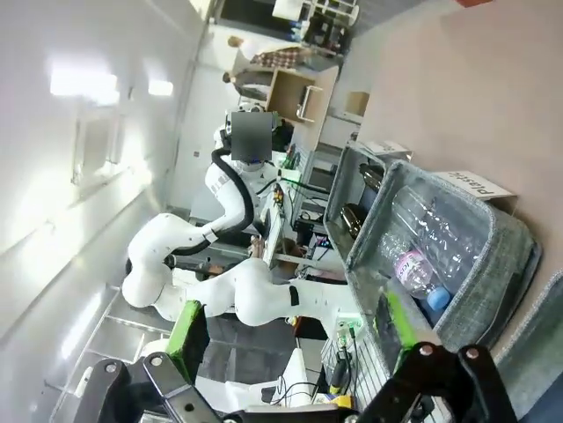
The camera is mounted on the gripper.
Need the farther of point (544, 174) and point (380, 235) from the camera.
Answer: Point (380, 235)
What's the camera depth reading for point (405, 257)?
Answer: 460 millimeters
Is point (181, 59) less than 2000 millimeters out from the lens? (Y/N)
Answer: N
Would you say point (475, 12) is behind point (483, 300), depth-wise, from the camera's view? (Y/N)
Answer: Y
Length of the straight line joining point (483, 300) and point (405, 257)?
Answer: 194 millimeters
what's the real distance point (380, 235) to point (181, 59)
Answer: 4967 millimeters
What distance separates point (513, 98) from the camera?
Answer: 335 millimeters
